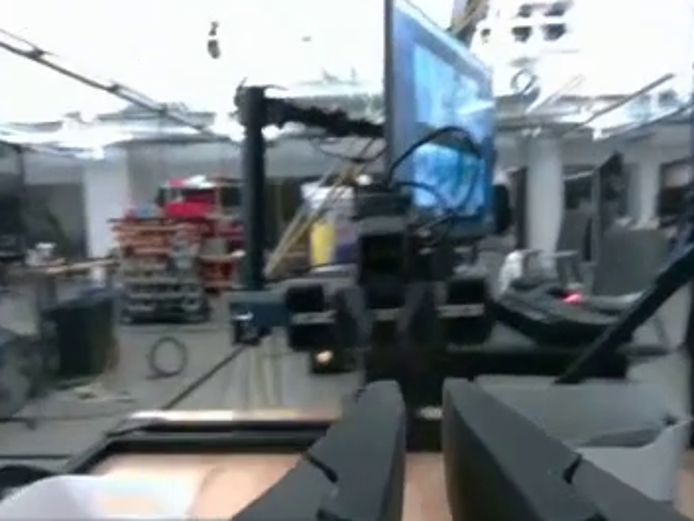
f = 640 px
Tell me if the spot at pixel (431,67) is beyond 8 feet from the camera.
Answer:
no
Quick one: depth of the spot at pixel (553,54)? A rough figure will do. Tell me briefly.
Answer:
I'd say 15 feet.
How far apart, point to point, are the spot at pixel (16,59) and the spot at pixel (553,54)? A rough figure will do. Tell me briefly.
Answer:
I'd say 13 feet.
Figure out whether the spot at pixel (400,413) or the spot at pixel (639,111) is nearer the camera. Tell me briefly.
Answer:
Looks like the spot at pixel (400,413).
